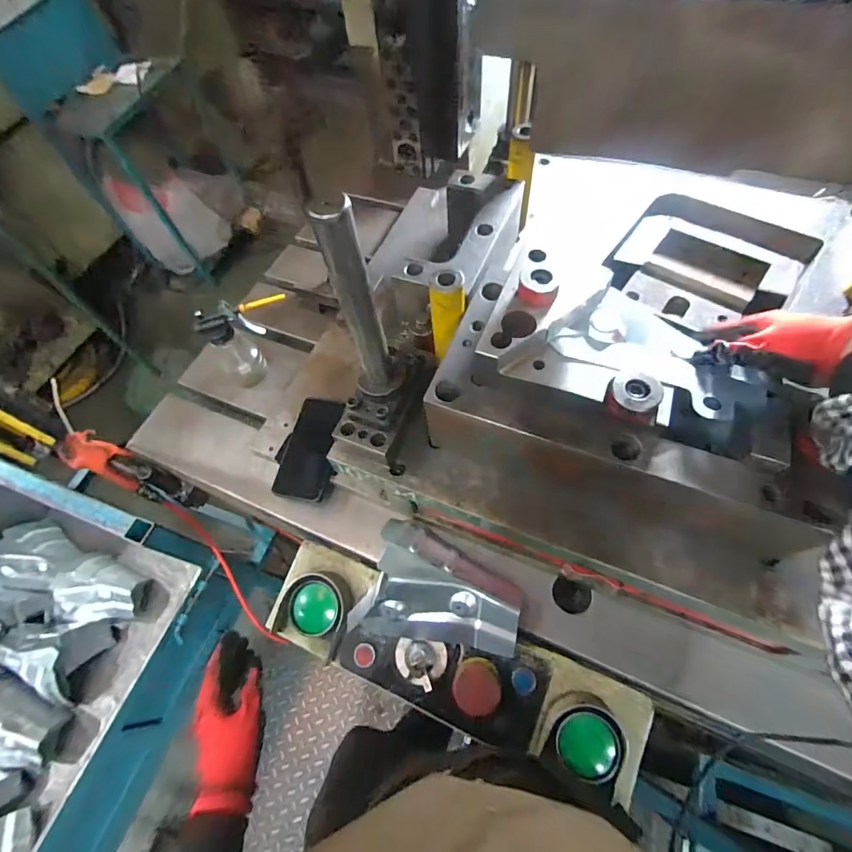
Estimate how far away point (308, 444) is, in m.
0.65
